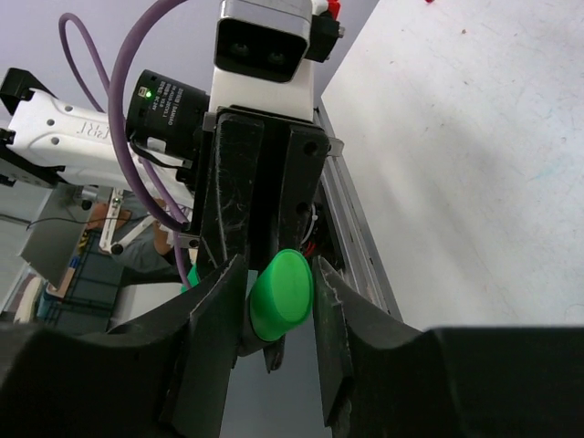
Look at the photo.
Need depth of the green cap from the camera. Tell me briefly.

It's roughly 11.9 cm from the lens.

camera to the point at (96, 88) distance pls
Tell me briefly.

Roughly 68.6 cm.

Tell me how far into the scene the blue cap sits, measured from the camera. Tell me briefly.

I don't see any blue cap in this image.

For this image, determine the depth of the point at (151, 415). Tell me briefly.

Somewhere near 6.0 cm.

